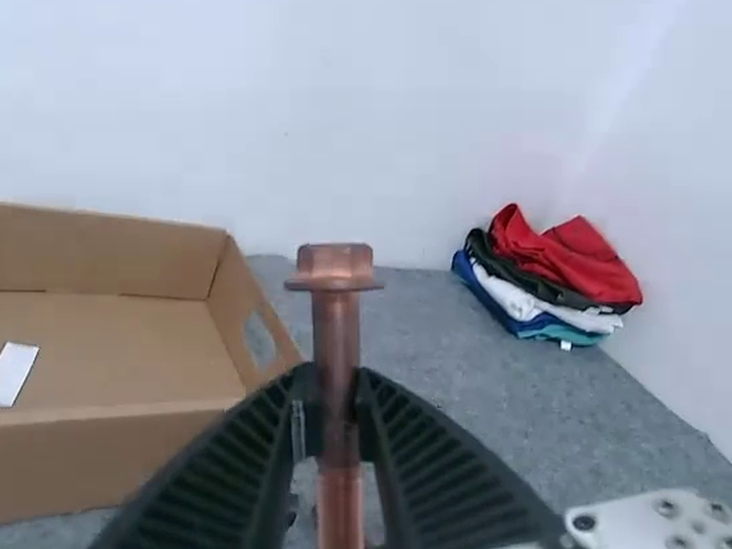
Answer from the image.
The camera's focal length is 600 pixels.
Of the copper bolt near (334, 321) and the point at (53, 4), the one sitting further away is the point at (53, 4).
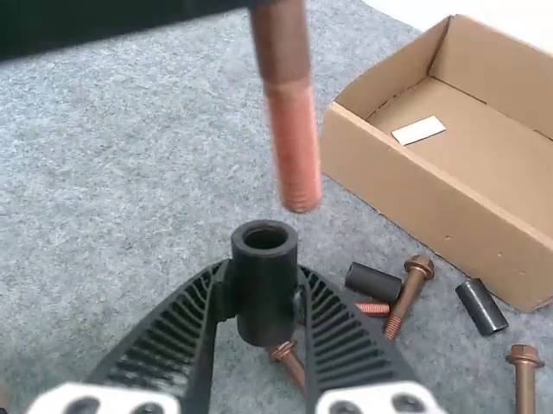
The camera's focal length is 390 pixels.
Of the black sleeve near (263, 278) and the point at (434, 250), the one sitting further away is the point at (434, 250).
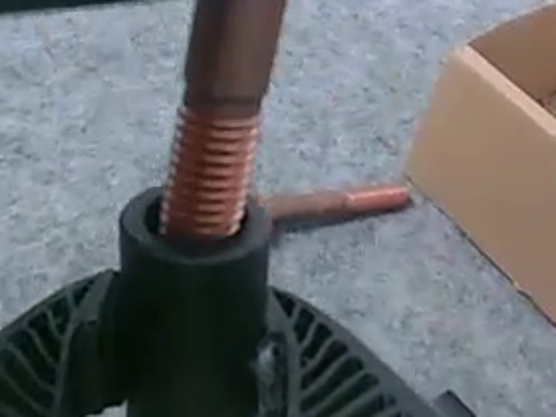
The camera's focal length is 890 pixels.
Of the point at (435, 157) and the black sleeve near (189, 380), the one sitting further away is the point at (435, 157).
